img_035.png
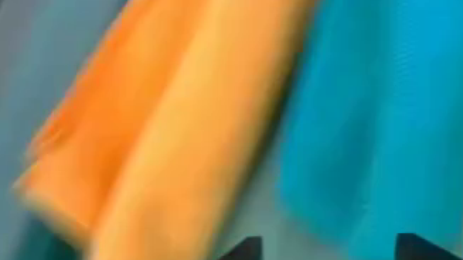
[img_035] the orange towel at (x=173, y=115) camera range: 176 millimeters
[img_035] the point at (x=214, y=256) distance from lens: 191 millimeters
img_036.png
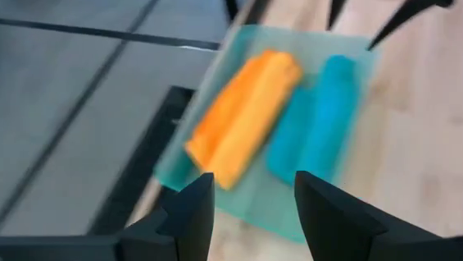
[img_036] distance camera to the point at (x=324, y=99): 313 millimeters
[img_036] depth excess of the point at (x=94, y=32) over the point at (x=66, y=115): 387 millimeters
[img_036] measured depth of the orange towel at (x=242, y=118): 326 millimeters
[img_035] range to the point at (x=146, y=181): 170 millimeters
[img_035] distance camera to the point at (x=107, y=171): 185 millimeters
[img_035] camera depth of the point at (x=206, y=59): 181 millimeters
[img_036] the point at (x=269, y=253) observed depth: 286 millimeters
